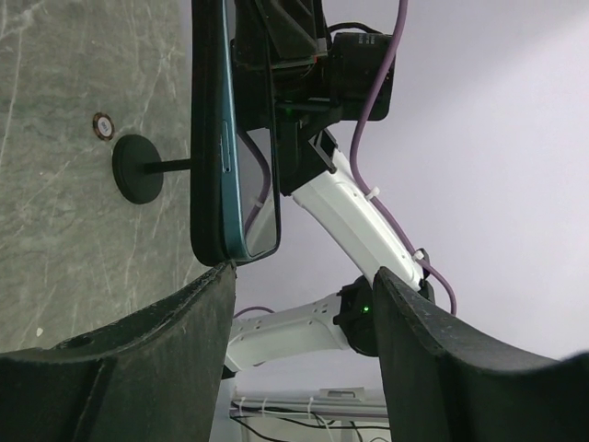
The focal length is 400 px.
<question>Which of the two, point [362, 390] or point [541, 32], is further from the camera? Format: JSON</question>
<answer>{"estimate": "point [362, 390]"}</answer>
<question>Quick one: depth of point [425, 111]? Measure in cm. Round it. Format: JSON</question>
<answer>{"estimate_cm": 77}</answer>
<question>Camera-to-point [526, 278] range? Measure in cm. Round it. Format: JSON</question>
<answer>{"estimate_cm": 81}</answer>
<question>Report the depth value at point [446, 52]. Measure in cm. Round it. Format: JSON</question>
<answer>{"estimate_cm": 75}</answer>
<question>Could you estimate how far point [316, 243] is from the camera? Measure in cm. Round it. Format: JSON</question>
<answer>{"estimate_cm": 86}</answer>
